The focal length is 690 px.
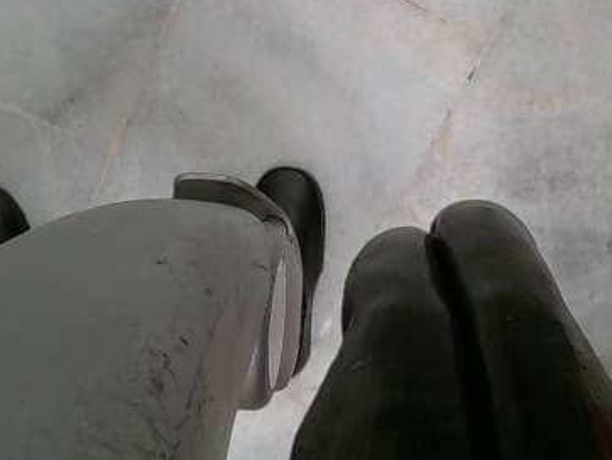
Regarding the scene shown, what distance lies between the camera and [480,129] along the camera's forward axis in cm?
60.1

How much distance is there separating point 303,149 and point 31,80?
0.26 m

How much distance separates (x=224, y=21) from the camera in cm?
62.3

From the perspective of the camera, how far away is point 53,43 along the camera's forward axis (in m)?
0.64

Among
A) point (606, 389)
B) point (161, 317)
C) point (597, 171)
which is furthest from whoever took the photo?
point (597, 171)

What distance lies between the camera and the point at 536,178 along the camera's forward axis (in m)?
0.60

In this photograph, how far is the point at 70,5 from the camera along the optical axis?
630mm

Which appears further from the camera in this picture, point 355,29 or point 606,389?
point 355,29

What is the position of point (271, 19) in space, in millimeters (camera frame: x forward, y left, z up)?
(621, 31, 192)

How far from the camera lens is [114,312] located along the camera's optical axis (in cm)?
14.6

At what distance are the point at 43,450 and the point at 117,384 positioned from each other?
0.076 ft

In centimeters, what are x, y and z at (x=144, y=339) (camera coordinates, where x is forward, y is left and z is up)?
(14.1, 3.3, -2.2)

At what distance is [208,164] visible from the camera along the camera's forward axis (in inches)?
24.40

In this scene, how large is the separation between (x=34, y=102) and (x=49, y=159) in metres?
0.06

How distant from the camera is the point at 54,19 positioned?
634 millimetres

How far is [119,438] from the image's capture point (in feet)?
0.38

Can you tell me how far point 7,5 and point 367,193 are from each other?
37.2cm

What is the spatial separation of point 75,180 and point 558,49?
45.1cm

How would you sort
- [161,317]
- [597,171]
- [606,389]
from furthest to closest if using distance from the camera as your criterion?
[597,171] → [161,317] → [606,389]

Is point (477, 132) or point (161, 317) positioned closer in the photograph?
point (161, 317)

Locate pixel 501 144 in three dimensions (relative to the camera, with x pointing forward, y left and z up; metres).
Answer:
(0.601, -0.175, 0.077)
